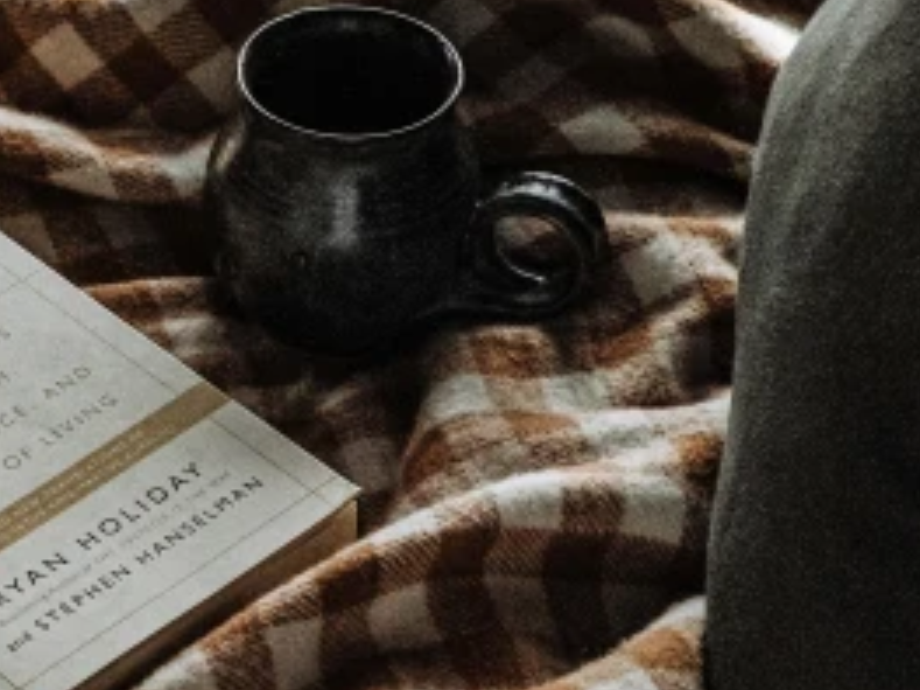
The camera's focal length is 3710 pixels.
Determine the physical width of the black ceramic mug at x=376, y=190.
102 mm
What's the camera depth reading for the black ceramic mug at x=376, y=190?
970 mm
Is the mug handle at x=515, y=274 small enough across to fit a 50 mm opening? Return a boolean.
true
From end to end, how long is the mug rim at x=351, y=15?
60 mm
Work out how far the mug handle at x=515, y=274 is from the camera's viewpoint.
1013 mm
